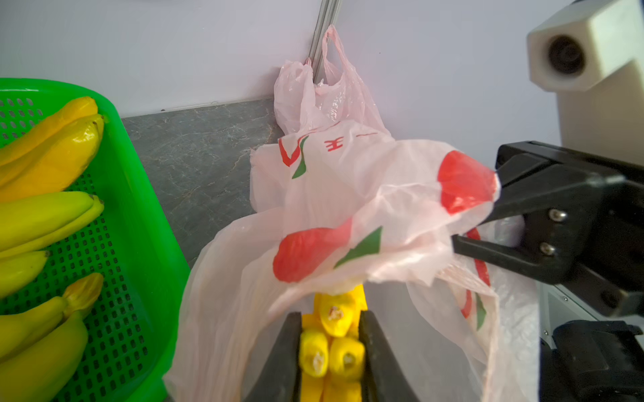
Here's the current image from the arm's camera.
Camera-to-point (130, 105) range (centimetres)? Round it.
43 cm

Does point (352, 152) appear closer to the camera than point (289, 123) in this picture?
yes

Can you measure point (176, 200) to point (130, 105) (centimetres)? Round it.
24 cm

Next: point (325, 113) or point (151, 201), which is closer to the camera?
point (151, 201)

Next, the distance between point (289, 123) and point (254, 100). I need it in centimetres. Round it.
20 cm

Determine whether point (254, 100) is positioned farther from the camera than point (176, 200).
yes

